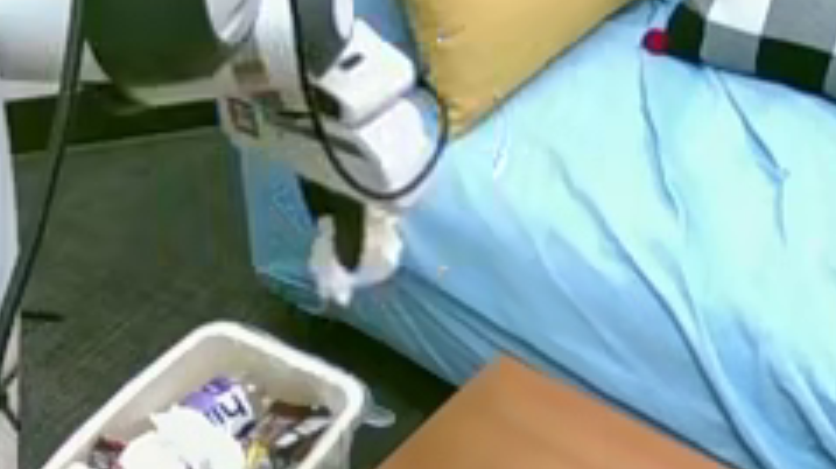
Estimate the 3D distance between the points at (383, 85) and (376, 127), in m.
0.029
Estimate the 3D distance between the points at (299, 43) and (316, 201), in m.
0.244
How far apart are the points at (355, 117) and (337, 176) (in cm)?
7.9
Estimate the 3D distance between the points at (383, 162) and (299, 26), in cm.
15.2
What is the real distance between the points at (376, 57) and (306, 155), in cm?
10.8
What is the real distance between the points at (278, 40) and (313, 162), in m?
0.197
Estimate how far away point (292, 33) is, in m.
0.840
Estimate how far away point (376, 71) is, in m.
0.951
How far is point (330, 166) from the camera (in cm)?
102.0
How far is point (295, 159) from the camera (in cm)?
105.1
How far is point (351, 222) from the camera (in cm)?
109.2
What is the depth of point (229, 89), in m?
0.877
